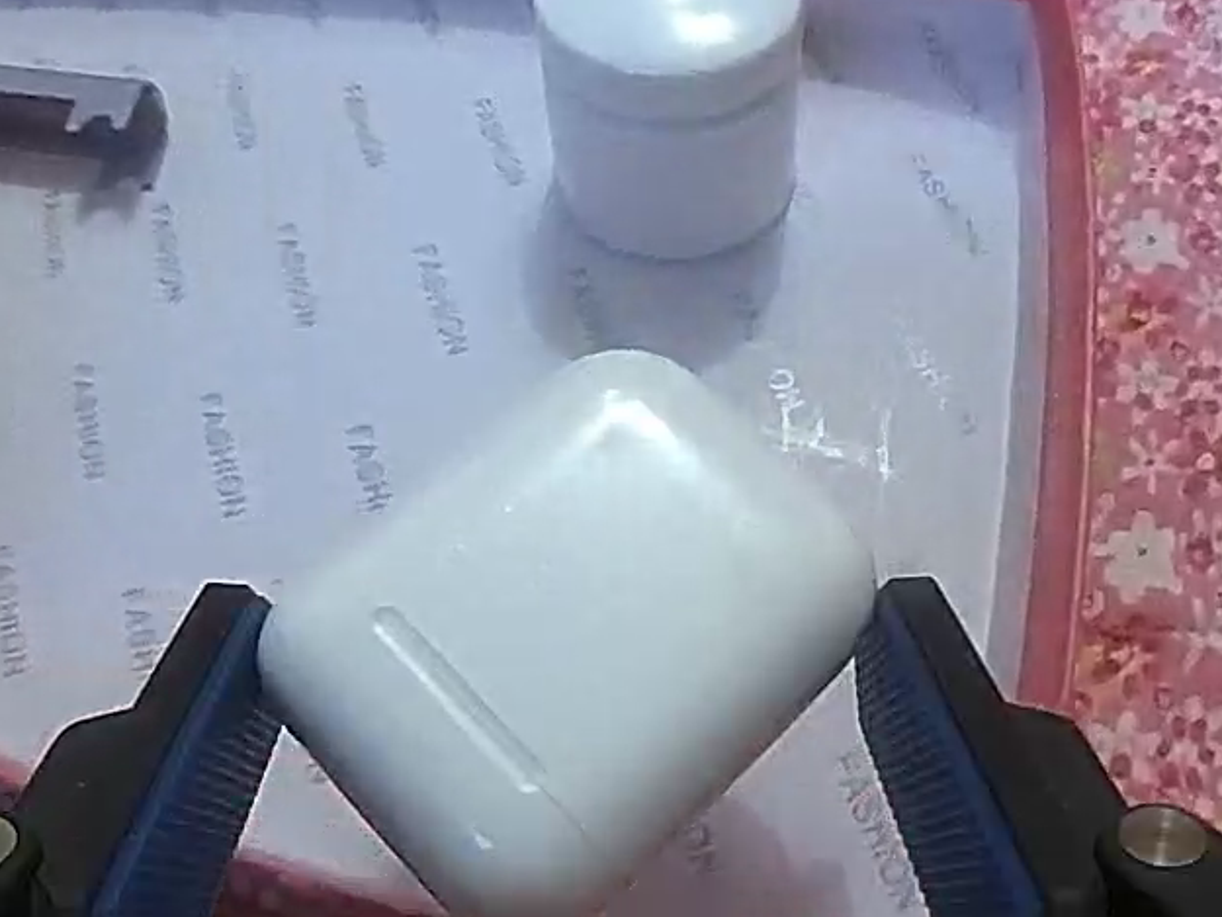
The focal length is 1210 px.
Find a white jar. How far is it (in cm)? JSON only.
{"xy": [667, 18], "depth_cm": 17.1}
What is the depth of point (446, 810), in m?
0.097
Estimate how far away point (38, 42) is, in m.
0.251
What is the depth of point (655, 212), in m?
0.188
